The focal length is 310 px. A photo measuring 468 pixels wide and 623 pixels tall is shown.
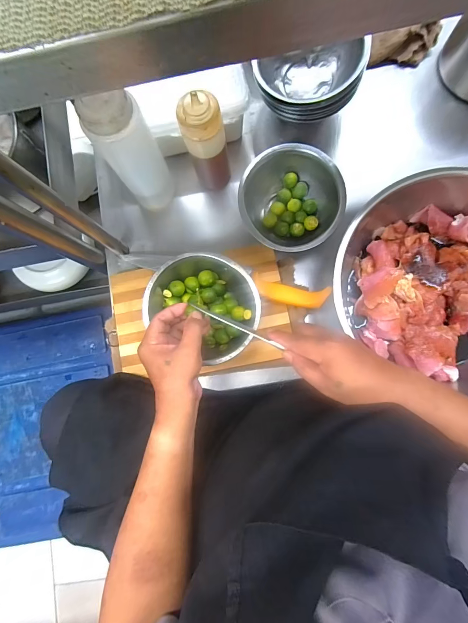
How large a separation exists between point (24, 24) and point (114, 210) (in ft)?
1.48

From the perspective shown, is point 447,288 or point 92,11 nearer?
point 92,11

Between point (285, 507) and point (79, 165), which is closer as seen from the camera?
point (285, 507)

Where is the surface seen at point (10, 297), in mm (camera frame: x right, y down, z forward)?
(-663, -41, 923)

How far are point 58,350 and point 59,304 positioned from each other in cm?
18.5

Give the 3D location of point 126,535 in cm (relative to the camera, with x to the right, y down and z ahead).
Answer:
(-11.4, 23.8, 33.1)

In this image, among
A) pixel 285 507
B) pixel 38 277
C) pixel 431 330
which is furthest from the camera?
pixel 38 277

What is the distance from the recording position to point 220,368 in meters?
0.54

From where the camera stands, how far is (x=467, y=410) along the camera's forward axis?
11.98 inches

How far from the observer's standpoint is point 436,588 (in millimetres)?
178

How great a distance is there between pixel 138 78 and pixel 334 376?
297 millimetres

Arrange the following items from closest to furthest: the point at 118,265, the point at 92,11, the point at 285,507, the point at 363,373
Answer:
1. the point at 92,11
2. the point at 285,507
3. the point at 363,373
4. the point at 118,265

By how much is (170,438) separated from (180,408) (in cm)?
3.4

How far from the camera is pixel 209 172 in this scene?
0.55 metres

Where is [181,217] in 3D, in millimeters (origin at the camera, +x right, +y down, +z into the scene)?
(-100, -180, 593)

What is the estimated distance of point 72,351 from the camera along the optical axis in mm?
857

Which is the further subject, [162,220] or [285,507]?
[162,220]

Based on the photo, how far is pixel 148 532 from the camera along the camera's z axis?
324mm

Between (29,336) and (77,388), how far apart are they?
0.53m

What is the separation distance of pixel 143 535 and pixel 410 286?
1.570 feet

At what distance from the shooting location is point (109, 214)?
0.60 metres

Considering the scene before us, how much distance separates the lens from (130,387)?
0.48 m

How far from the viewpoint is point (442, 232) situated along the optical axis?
498 mm
